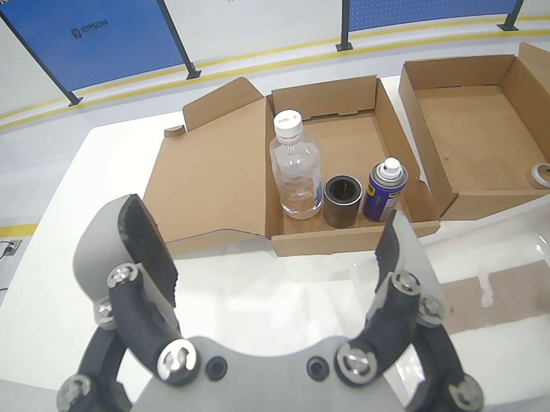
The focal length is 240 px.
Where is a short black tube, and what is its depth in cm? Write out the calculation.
Position in the image: (342, 200)
Edges: (323, 201), (359, 203)
Size in pixels = √((359 − 323)² + (203 − 201)²) = 36 px
Actual size ≈ 4.7 cm
Distance from the camera = focal length × actual size ÷ size in pixels = 240 × 4.7 ÷ 36 = 31.3 cm
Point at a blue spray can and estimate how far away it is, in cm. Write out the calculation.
Position in the image: (385, 190)
Edges: (367, 182), (399, 197)
Size in pixels = √((399 − 367)² + (197 − 182)²) = 35 px
Actual size ≈ 4.3 cm
Distance from the camera = focal length × actual size ÷ size in pixels = 240 × 4.3 ÷ 35 = 29.5 cm
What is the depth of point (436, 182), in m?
0.344
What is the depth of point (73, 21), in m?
2.021
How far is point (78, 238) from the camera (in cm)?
46.2
